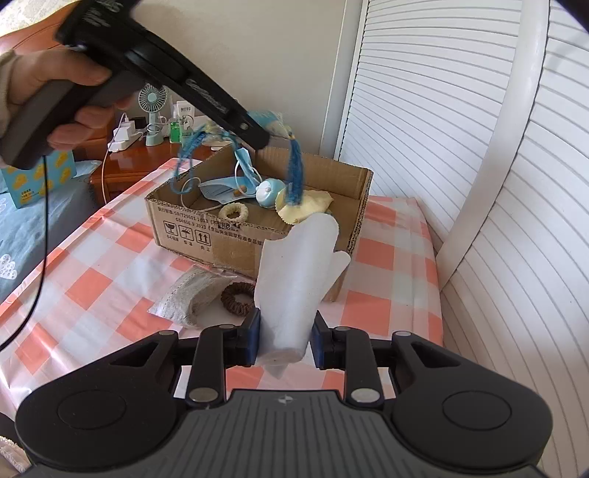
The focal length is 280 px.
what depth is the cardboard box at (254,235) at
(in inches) 10.8 inches
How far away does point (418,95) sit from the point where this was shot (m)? 0.473 meters
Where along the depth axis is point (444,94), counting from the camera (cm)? 38.9 centimeters
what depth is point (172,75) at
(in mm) 112 millimeters
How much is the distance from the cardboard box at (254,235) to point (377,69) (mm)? 695 millimeters
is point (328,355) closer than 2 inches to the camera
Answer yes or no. No
